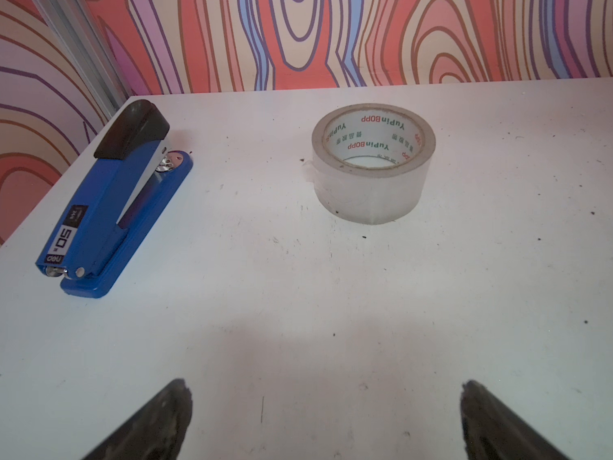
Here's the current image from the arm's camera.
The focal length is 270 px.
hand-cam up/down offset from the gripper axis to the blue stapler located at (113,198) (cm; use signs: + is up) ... +2.4
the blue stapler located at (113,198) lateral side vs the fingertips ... left
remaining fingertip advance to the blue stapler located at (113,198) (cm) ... 12.8
